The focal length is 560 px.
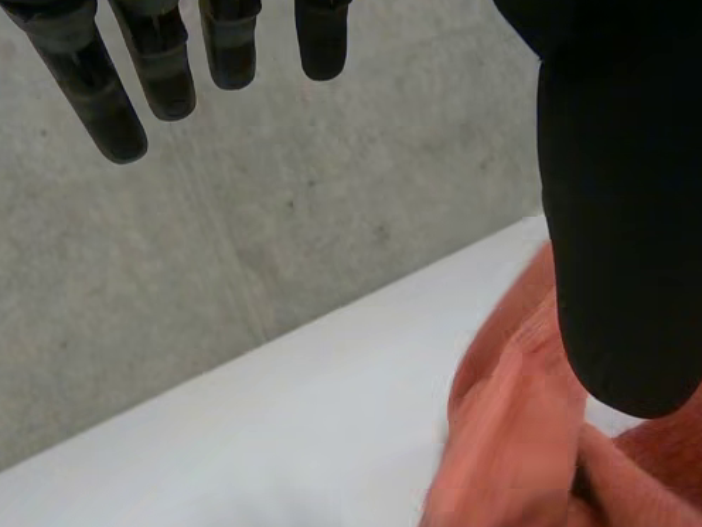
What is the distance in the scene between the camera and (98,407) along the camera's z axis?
24.58 inches

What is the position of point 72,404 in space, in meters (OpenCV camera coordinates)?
(-0.314, 0.159, 0.612)

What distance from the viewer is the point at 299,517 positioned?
1.146 ft

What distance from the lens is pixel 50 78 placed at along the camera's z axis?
0.586m

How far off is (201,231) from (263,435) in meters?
0.290

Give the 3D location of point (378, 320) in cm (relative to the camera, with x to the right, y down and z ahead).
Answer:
(3.2, 6.8, 65.6)

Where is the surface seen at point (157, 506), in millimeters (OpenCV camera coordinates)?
(-148, 186, 414)

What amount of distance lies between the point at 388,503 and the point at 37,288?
45.8 centimetres

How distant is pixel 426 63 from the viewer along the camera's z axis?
0.795 m

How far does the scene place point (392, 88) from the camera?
2.534 ft

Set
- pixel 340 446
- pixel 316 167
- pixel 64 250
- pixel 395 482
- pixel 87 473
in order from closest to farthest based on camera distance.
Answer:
1. pixel 395 482
2. pixel 340 446
3. pixel 87 473
4. pixel 64 250
5. pixel 316 167

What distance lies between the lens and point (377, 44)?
0.758 m

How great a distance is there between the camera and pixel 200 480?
0.431m

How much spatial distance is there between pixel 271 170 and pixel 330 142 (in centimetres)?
9.1

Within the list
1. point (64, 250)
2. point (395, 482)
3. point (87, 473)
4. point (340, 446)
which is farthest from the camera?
point (64, 250)

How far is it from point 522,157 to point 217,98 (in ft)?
1.585

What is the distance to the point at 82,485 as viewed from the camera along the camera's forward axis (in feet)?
1.601

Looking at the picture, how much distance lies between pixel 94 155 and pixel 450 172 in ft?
1.576

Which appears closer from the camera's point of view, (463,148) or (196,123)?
(196,123)

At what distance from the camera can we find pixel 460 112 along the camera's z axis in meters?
0.827

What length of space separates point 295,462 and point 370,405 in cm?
8.2

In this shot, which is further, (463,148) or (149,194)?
(463,148)
